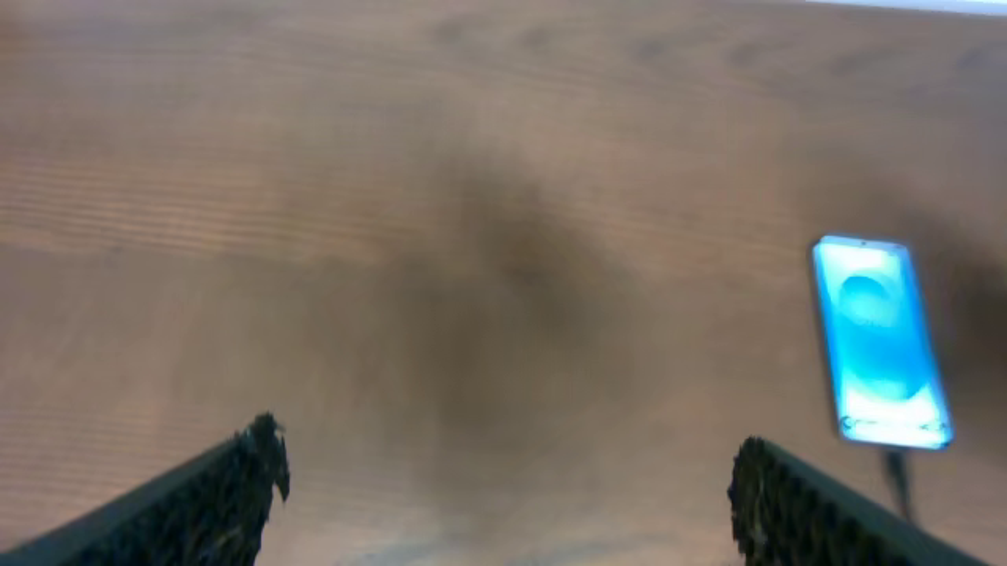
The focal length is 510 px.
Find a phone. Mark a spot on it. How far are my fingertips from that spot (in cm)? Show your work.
Where the fingertips would meet: at (502, 463), depth ≈ 9.5 cm
Phone: at (892, 414), depth ≈ 35.4 cm
Forward = object depth - fingertip depth = 35.4 - 9.5 = 25.9 cm
Right of the fingertips ≈ 27.1 cm
Down from the fingertips ≈ 5.8 cm
Total distance = sqrt(forward^2 + right^2 + down^2) = sqrt(25.9^2 + 27.1^2 + 5.8^2) = 37.9 cm
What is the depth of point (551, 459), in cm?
33.3
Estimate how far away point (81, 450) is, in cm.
31.8
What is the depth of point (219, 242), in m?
0.383
